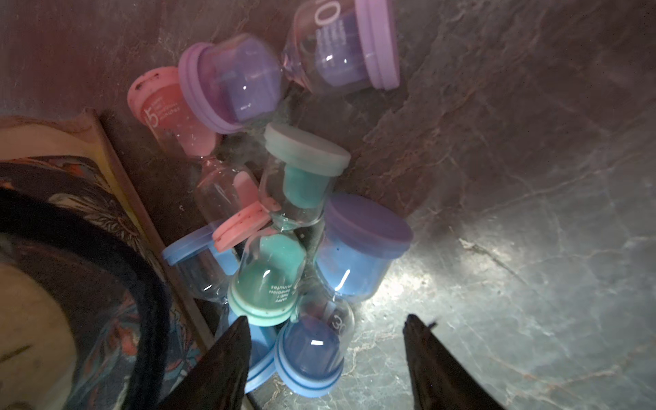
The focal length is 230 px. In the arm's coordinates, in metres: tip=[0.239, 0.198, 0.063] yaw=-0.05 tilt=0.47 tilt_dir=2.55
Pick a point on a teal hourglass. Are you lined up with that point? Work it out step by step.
Teal hourglass: at (270, 284)
Where the gripper would land: (342, 301)
Gap right in the image ≈ -0.043 m
Gap up in the image ≈ -0.002 m
Image right, in the arm's axes = (cos(yaw), sin(yaw)) = (cos(-0.05), sin(-0.05)) = (0.999, -0.050)
Image up, in the arm's axes = (-sin(yaw), cos(yaw)) = (0.050, 0.999)
Move = gap right × image right + gap up × image up = -0.043 × (0.999, -0.050) + (-0.002) × (0.050, 0.999) = (-0.043, 0.000) m
Goal = tip + move = (0.239, 0.198) + (-0.043, 0.000) = (0.196, 0.198) m
Distance to move = √((-0.043)² + 0.000²) = 0.043 m
Lined up (within 0.02 m)? 0.043 ≥ 0.02, so no
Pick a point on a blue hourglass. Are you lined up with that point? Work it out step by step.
Blue hourglass: at (312, 351)
Where the gripper would land: (342, 301)
Gap right in the image ≈ -0.017 m
Gap up in the image ≈ -0.034 m
Image right, in the arm's axes = (cos(yaw), sin(yaw)) = (cos(-0.05), sin(-0.05)) = (0.999, -0.050)
Image up, in the arm's axes = (-sin(yaw), cos(yaw)) = (0.050, 0.999)
Move = gap right × image right + gap up × image up = -0.017 × (0.999, -0.050) + (-0.034) × (0.050, 0.999) = (-0.019, -0.033) m
Goal = tip + move = (0.239, 0.198) + (-0.019, -0.033) = (0.220, 0.165) m
Distance to move = √((-0.019)² + (-0.033)²) = 0.038 m
Lined up (within 0.02 m)? 0.038 ≥ 0.02, so no
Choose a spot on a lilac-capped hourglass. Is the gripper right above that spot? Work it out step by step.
Lilac-capped hourglass: at (358, 255)
Where the gripper would land: (342, 301)
Gap right in the image ≈ 0.009 m
Gap up in the image ≈ 0.027 m
Image right, in the arm's axes = (cos(yaw), sin(yaw)) = (cos(-0.05), sin(-0.05)) = (0.999, -0.050)
Image up, in the arm's axes = (-sin(yaw), cos(yaw)) = (0.050, 0.999)
Move = gap right × image right + gap up × image up = 0.009 × (0.999, -0.050) + 0.027 × (0.050, 0.999) = (0.010, 0.027) m
Goal = tip + move = (0.239, 0.198) + (0.010, 0.027) = (0.249, 0.225) m
Distance to move = √(0.010² + 0.027²) = 0.029 m
Lined up (within 0.02 m)? 0.029 ≥ 0.02, so no
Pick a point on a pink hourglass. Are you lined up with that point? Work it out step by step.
Pink hourglass: at (166, 113)
Where the gripper would land: (342, 301)
Gap right in the image ≈ -0.104 m
Gap up in the image ≈ 0.086 m
Image right, in the arm's axes = (cos(yaw), sin(yaw)) = (cos(-0.05), sin(-0.05)) = (0.999, -0.050)
Image up, in the arm's axes = (-sin(yaw), cos(yaw)) = (0.050, 0.999)
Move = gap right × image right + gap up × image up = -0.104 × (0.999, -0.050) + 0.086 × (0.050, 0.999) = (-0.100, 0.091) m
Goal = tip + move = (0.239, 0.198) + (-0.100, 0.091) = (0.139, 0.289) m
Distance to move = √((-0.100)² + 0.091²) = 0.135 m
Lined up (within 0.02 m)? 0.135 ≥ 0.02, so no
